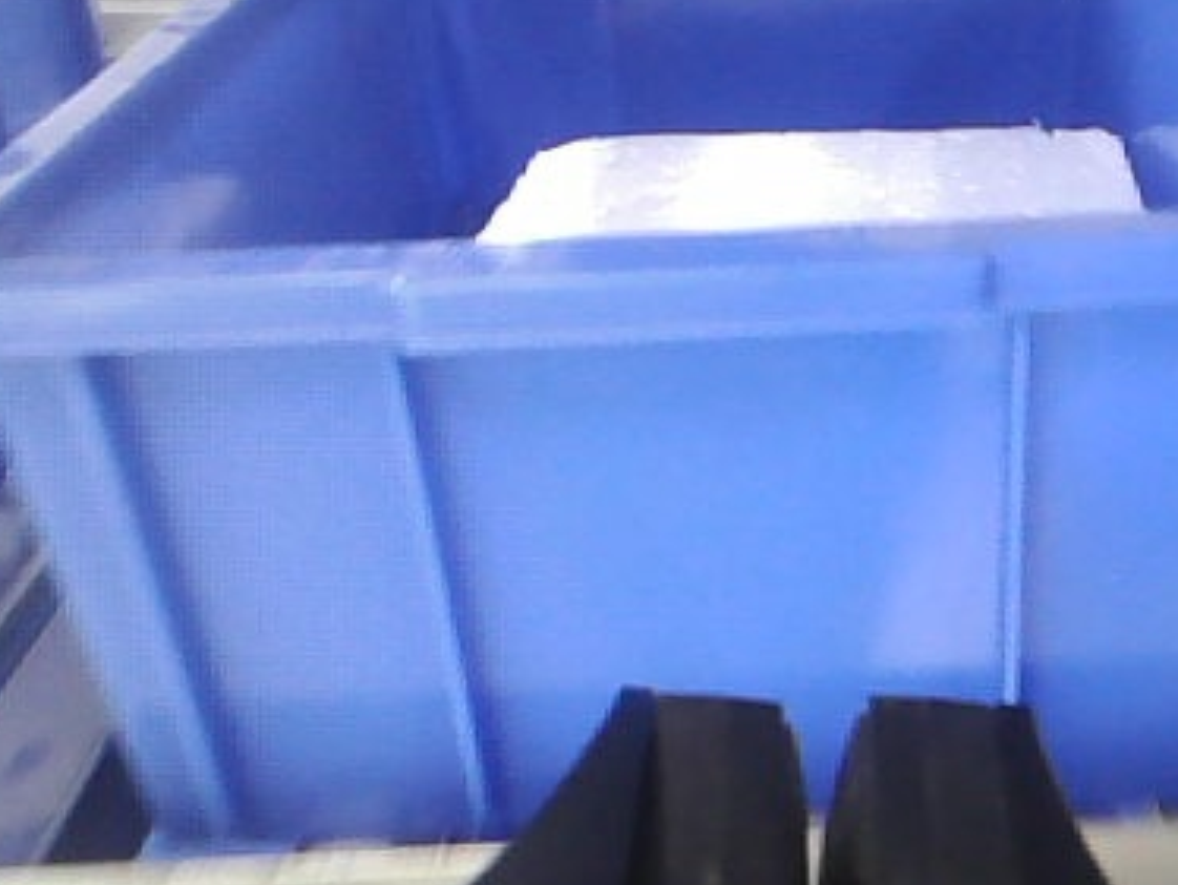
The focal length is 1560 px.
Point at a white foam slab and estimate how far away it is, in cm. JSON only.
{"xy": [811, 190], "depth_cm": 60.2}
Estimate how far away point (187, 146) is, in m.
0.475
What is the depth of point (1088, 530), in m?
0.379
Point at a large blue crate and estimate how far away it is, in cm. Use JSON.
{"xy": [719, 379], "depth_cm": 35.3}
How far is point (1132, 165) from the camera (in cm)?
62.4
